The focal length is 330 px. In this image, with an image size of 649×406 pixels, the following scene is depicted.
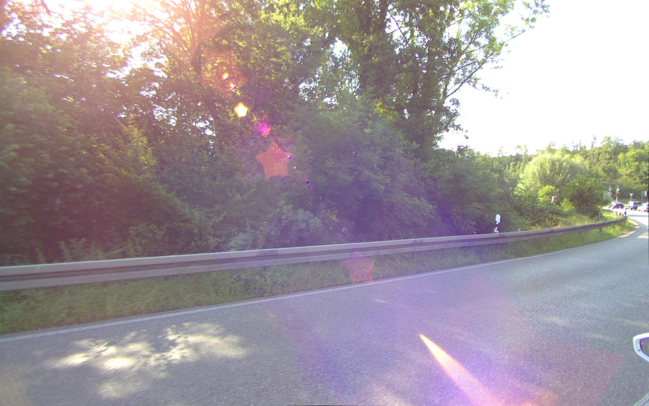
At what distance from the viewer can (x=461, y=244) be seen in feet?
31.2

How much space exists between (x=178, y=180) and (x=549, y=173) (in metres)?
60.4

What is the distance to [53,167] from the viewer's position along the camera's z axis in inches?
260

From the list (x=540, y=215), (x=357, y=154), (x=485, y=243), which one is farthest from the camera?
(x=540, y=215)

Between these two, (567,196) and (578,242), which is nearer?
(578,242)

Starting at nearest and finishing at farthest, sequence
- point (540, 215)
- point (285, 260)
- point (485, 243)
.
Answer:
point (285, 260) < point (485, 243) < point (540, 215)

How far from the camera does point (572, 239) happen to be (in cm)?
1434

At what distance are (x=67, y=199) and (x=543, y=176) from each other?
202ft

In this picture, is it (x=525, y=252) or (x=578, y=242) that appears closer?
(x=525, y=252)

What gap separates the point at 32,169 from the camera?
6297mm

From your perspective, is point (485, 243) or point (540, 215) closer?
point (485, 243)

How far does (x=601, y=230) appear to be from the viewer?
1855 centimetres

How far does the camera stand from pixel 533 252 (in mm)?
11073

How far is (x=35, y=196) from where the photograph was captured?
6.67 meters

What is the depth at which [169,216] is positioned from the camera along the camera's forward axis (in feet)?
26.0

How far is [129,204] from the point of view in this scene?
8767 mm

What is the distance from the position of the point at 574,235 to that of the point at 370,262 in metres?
12.4

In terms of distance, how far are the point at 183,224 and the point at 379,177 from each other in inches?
240

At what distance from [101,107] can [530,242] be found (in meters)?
15.7

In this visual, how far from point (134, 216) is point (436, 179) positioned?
939 cm

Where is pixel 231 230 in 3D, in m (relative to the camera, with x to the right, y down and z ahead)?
(-2.34, 0.59, 8.18)

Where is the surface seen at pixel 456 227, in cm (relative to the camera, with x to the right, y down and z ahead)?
(408, 67, 1047)

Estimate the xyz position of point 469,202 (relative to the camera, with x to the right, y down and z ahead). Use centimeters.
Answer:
(478, -10, 1116)
